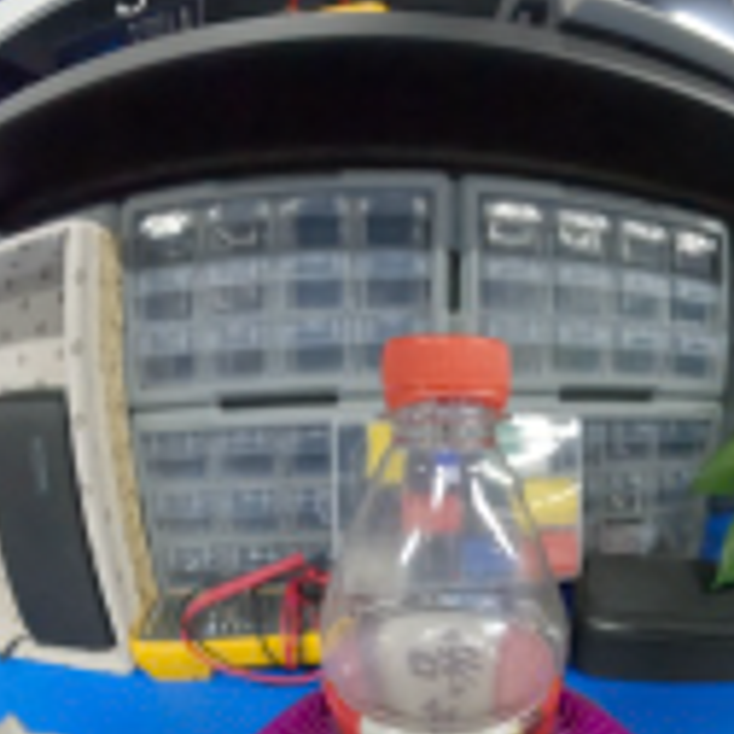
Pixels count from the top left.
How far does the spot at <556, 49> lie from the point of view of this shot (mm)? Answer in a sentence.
The picture puts the spot at <556, 49> at a depth of 265mm.
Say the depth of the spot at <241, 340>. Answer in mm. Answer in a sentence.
Looking through the camera, the spot at <241, 340> is about 407mm away.
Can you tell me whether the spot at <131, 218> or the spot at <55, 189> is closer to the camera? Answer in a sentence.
Of the spot at <131, 218> and the spot at <55, 189>, the lower depth value goes to the spot at <131, 218>.
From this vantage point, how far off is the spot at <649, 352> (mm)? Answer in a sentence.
From where the picture was taken, the spot at <649, 352> is about 415mm away.
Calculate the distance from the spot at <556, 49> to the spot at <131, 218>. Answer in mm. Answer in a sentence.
The straight-line distance between the spot at <556, 49> and the spot at <131, 218> is 346mm.
